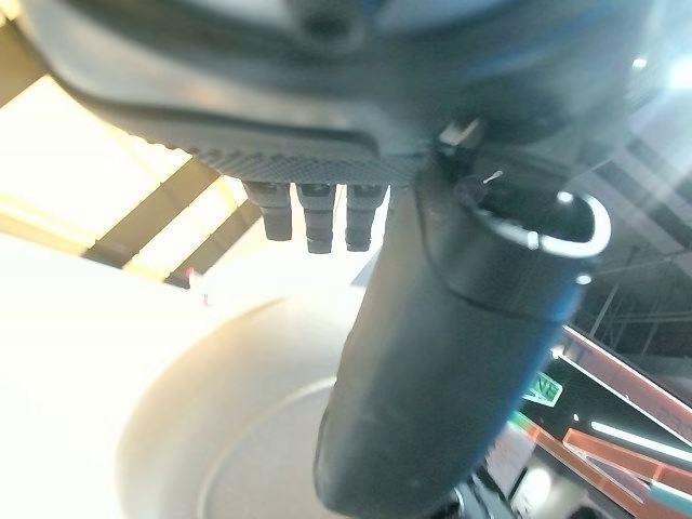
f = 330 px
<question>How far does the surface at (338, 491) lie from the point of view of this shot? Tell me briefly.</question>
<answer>Looks like 106 mm.</answer>
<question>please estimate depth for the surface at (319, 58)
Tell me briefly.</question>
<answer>Roughly 46 mm from the viewpoint.</answer>
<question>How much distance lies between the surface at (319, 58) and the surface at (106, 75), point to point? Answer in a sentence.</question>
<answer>I'd say 34 mm.</answer>
